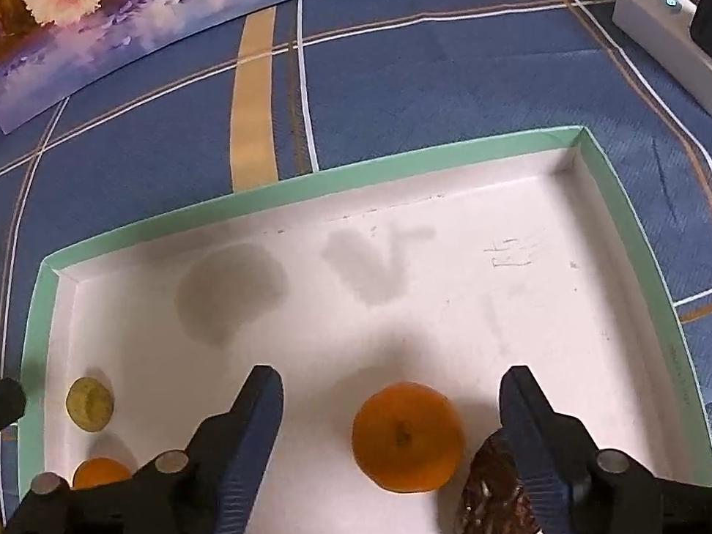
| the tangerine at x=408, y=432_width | 3.7 cm |
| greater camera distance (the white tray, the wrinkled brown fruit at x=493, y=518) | the white tray |
